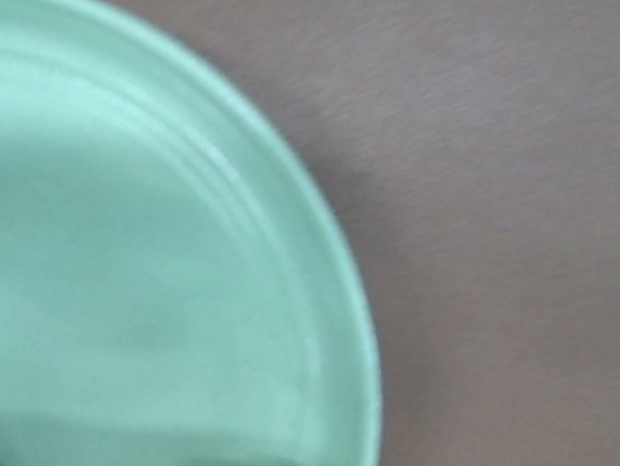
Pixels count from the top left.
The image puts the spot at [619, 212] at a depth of 0.194 m.
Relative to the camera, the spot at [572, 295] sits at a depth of 0.195 m.
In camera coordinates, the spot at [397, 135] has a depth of 0.185 m.
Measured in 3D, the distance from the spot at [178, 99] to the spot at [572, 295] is 0.109 m.
